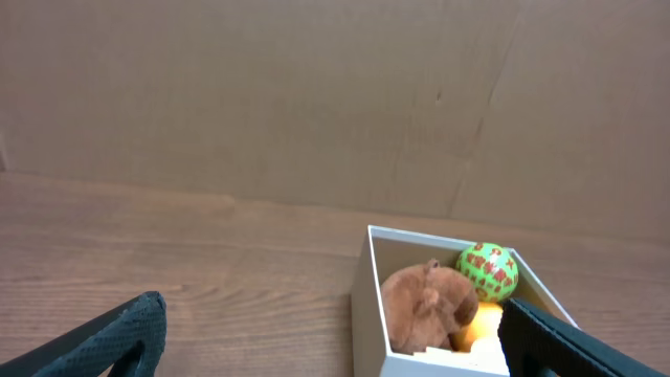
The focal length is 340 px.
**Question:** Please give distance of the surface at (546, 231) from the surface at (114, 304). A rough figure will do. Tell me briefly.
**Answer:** I get 78 centimetres.

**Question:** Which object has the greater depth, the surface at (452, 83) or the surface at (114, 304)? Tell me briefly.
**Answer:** The surface at (452, 83) is more distant.

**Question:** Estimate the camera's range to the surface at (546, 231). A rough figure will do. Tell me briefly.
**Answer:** That's 72 centimetres.

